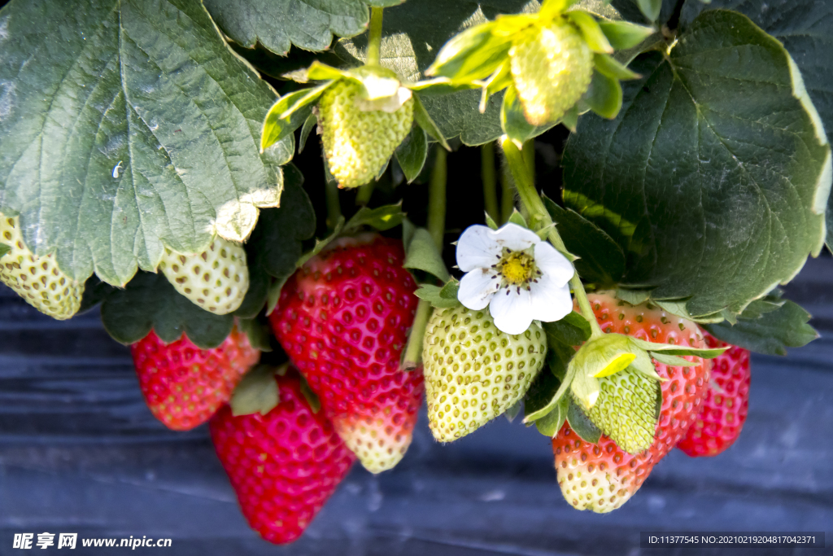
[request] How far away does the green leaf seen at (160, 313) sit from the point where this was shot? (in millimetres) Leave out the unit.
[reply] 213
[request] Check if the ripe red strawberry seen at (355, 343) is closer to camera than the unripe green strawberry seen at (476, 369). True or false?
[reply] False
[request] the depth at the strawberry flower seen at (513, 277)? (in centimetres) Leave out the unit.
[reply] 17.2
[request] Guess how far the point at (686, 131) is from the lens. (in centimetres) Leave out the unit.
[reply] 17.9
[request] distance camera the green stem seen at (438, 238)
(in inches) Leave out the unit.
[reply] 8.0
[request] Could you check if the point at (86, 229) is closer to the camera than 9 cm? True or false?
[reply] False
